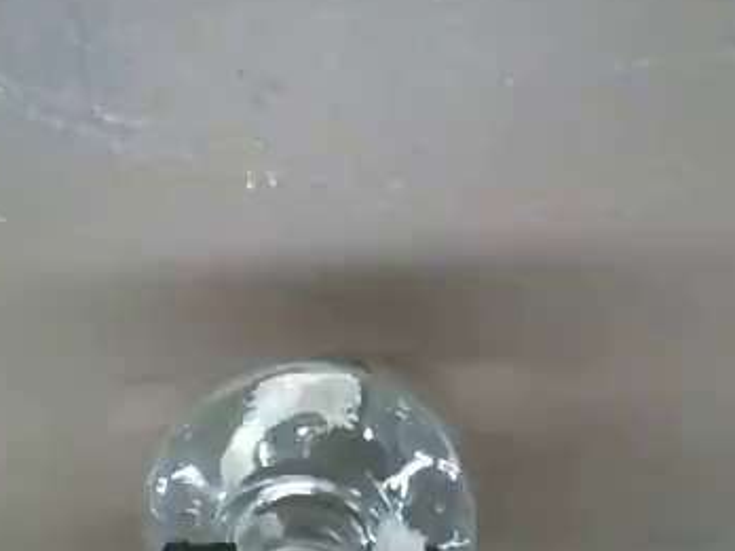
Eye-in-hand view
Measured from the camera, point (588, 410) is 23 centimeters away.
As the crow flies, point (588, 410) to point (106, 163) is 15 centimeters.
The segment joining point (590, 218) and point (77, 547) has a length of 18 centimeters.
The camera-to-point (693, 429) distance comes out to 23 centimeters.
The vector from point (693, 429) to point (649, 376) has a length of 2 centimeters.
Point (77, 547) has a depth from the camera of 23 centimeters.
